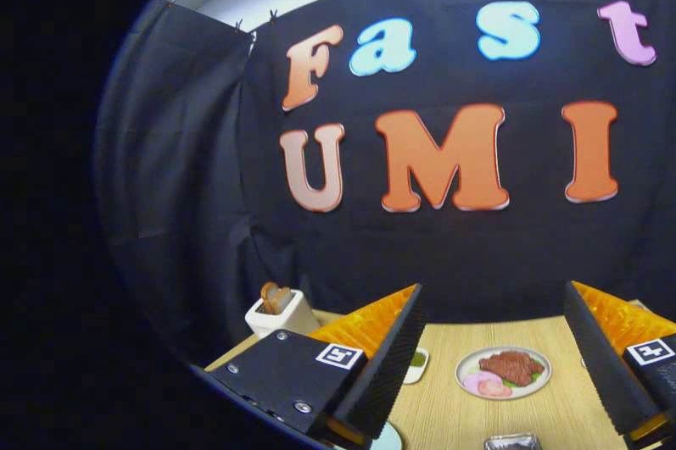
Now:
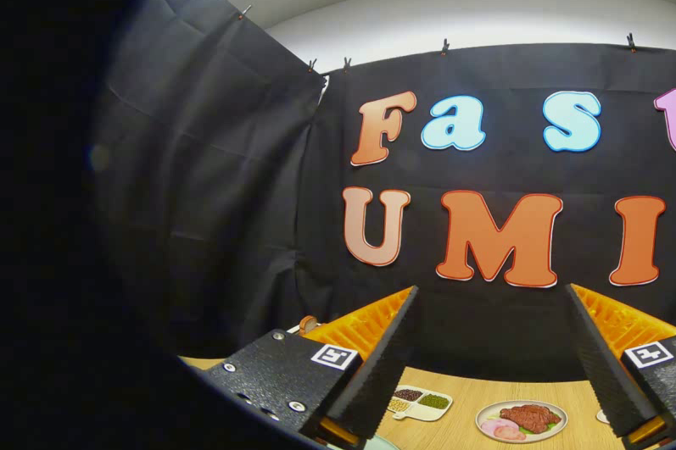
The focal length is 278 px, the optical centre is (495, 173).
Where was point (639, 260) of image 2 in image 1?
[594, 173]
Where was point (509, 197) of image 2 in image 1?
[446, 112]
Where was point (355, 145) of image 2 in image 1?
[285, 89]
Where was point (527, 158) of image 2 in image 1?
[462, 70]
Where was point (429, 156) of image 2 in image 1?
[359, 83]
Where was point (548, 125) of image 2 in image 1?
[482, 35]
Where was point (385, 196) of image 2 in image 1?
[319, 133]
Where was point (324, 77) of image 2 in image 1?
[251, 34]
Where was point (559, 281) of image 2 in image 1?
[511, 200]
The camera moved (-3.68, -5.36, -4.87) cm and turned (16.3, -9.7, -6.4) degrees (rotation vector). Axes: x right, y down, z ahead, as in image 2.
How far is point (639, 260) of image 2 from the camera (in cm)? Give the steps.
In image 1: (594, 173)
Lens distortion: too large to triangulate
Depth by eye: about 69.1 cm
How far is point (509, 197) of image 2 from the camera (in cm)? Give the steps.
In image 1: (446, 112)
Lens distortion: too large to triangulate
Depth by eye: about 80.0 cm
